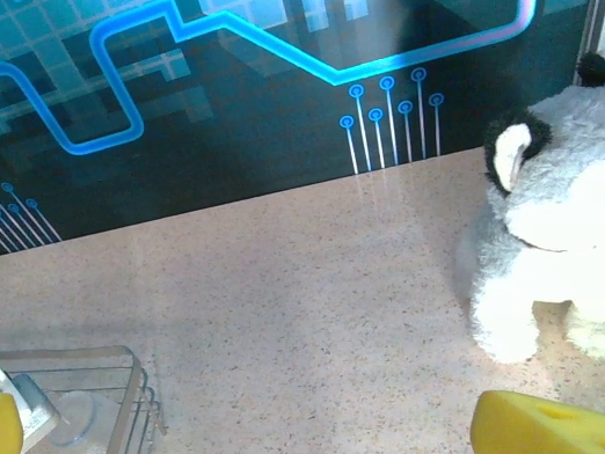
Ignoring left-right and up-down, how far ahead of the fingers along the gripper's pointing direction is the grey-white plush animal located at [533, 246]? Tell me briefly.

235 mm forward.

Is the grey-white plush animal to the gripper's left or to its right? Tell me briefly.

From what I can see, right.

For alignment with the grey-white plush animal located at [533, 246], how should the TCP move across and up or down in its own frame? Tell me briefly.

You'd move 219 mm right and 75 mm down.

